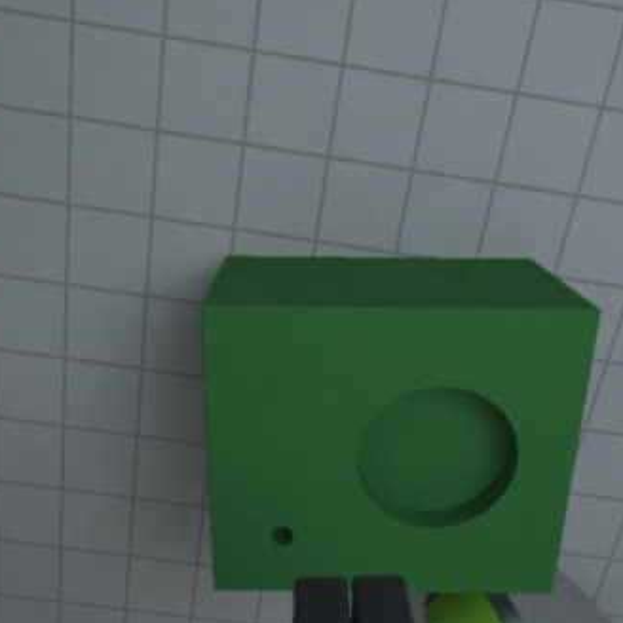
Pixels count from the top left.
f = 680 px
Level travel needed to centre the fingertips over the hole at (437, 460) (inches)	1.1
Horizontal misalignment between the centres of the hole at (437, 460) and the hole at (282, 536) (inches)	2.0
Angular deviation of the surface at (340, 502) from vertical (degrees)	90
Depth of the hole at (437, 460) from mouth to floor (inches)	0.4
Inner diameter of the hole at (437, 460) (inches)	1.8
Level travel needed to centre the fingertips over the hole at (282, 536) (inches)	1.2
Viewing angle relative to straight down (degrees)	17
